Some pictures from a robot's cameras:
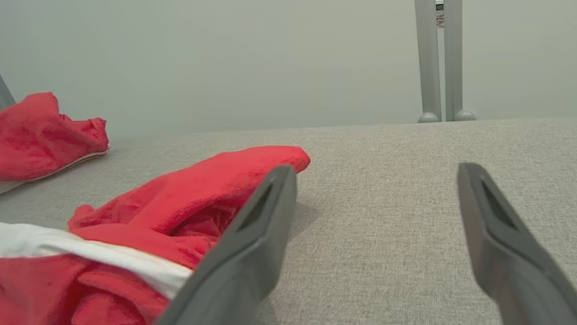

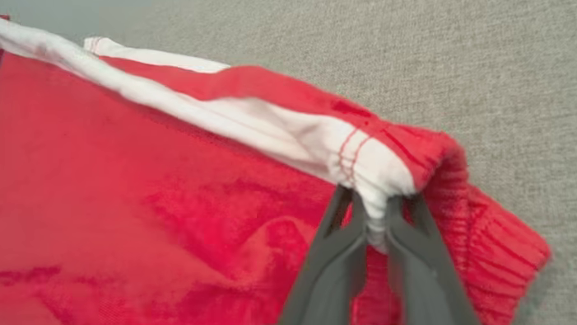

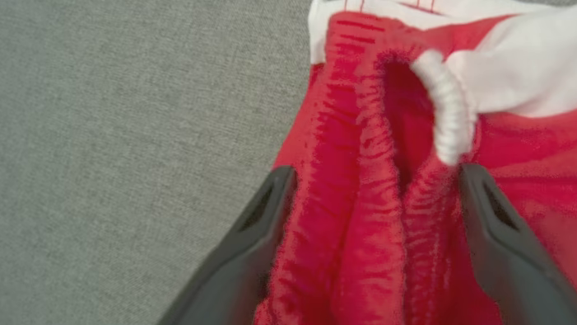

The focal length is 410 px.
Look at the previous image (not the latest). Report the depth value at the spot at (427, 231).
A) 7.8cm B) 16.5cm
A)
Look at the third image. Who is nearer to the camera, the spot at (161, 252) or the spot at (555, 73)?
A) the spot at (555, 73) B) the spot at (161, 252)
A)
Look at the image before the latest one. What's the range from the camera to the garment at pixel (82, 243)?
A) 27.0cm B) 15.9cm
B)
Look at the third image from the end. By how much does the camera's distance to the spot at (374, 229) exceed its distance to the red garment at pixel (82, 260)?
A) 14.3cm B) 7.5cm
B)
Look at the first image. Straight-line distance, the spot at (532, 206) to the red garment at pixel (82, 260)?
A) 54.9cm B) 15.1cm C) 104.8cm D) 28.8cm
D)
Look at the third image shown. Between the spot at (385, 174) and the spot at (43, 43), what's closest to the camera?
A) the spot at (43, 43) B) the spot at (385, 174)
B)
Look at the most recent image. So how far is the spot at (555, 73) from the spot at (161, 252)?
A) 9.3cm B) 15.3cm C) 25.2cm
B)
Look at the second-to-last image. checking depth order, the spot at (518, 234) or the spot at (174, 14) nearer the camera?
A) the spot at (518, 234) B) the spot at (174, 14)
A)
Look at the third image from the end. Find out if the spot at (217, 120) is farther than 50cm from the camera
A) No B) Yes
B)
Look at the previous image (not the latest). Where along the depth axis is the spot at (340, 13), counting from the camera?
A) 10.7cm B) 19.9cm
B)
